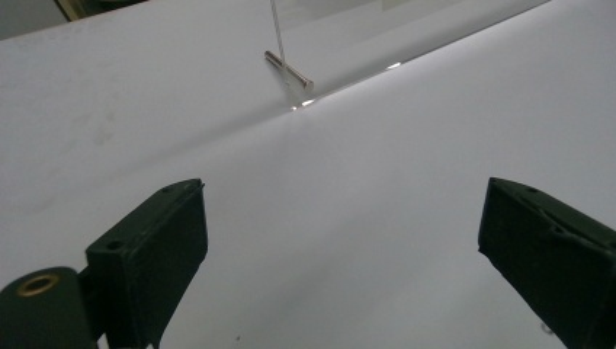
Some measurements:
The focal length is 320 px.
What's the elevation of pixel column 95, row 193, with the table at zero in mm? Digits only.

0

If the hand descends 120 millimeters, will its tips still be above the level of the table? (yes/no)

No.

